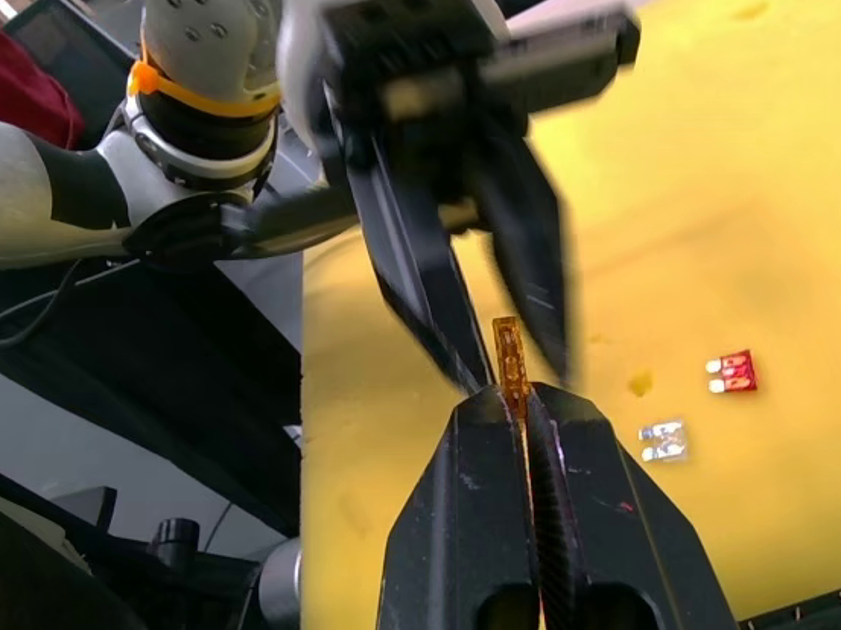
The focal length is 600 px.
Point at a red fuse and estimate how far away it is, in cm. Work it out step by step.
Location: (732, 373)
Opposite edges: (711, 376), (755, 369)
Size in pixels = sqrt((755 - 711)**2 + (376 - 369)**2) = 45 px
Actual size ~ 1.8 cm
Depth = focal length * actual size / size in pixels = 600 * 1.8 / 45 = 24.0 cm
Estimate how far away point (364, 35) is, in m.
0.13
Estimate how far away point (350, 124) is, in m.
0.14
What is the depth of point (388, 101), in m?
0.13
